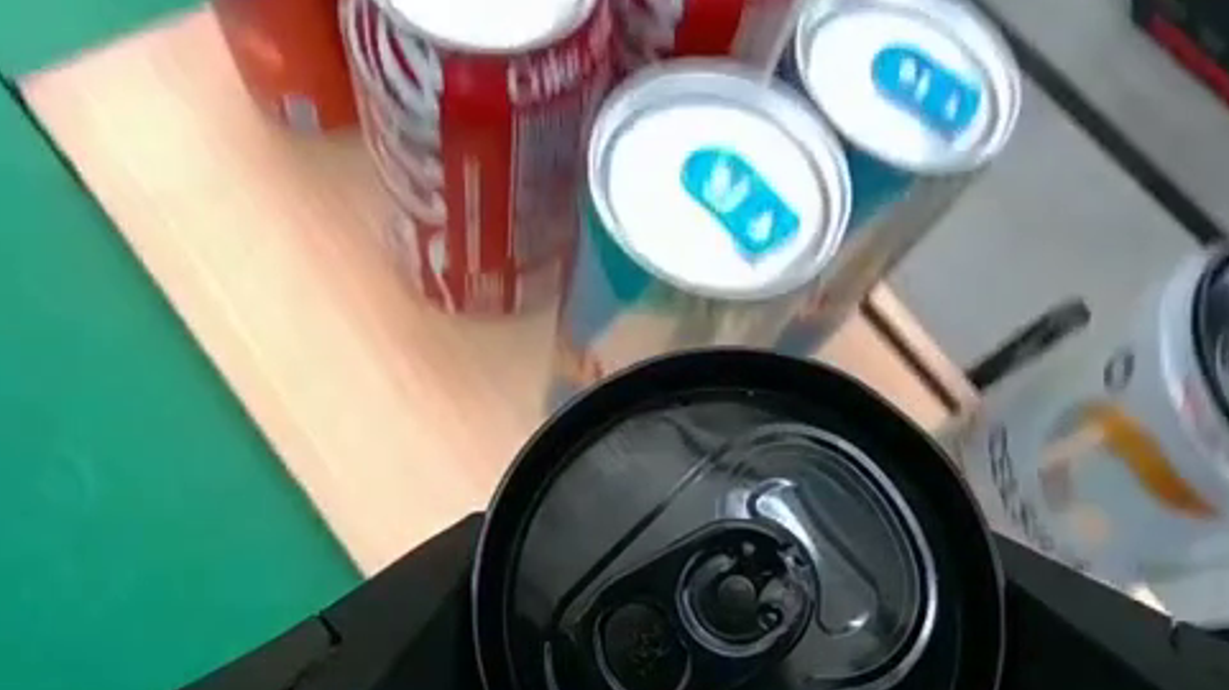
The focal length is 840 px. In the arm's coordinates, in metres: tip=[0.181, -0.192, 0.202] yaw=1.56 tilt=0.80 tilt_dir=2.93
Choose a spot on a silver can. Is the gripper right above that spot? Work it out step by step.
Silver can: pixel (716, 192)
Going straight down, the gripper lands at: (724, 551)
Offset right in the image ~ 0.006 m
Offset up in the image ~ 0.074 m
Image right, in the arm's axes = (cos(yaw), sin(yaw)) = (cos(1.56), sin(1.56)) = (0.011, 1.000)
Image up, in the arm's axes = (-sin(yaw), cos(yaw)) = (-1.000, 0.011)
Move = offset right * image right + offset up * image up = 0.006 * (0.011, 1.000) + 0.074 * (-1.000, 0.011) = (-0.074, 0.007) m
Goal = tip + move = (0.181, -0.192) + (-0.074, 0.007) = (0.107, -0.185) m
Distance to move = sqrt((-0.074)**2 + 0.007**2) = 0.074 m
Lined up (within 0.02 m)? 0.074 >= 0.02, so no
